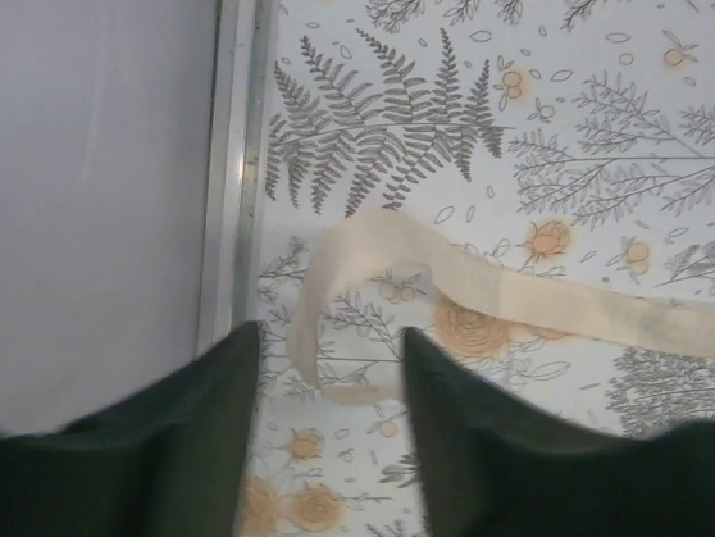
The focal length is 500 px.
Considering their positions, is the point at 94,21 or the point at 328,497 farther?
the point at 328,497

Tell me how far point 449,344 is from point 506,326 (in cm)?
3.2

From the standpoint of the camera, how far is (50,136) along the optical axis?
175 millimetres

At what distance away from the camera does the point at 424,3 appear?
25.9 cm

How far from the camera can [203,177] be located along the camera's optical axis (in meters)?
0.28

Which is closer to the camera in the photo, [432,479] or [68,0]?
[432,479]

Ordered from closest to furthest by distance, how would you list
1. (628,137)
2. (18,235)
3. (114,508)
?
(114,508), (18,235), (628,137)

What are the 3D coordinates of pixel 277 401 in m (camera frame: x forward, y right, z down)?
(0.280, -0.045, 0.075)

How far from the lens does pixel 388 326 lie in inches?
10.76

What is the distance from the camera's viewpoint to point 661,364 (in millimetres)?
267

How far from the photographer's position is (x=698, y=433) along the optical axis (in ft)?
0.11

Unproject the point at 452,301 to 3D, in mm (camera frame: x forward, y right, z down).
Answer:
(270, 51, 18)

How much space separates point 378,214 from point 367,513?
0.551 ft

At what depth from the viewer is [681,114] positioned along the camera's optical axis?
256 millimetres

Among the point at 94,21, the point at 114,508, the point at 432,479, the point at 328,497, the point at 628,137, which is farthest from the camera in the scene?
the point at 328,497

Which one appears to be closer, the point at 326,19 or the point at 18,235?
the point at 18,235

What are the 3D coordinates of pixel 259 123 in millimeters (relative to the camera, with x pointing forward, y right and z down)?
(270, -53, -78)

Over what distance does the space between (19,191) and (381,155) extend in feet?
0.55

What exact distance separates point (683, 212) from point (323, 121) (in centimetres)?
19.0

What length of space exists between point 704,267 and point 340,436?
210mm

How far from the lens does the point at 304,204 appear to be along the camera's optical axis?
271mm

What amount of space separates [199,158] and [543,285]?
0.20 meters

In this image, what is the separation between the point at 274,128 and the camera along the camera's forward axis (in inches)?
10.56
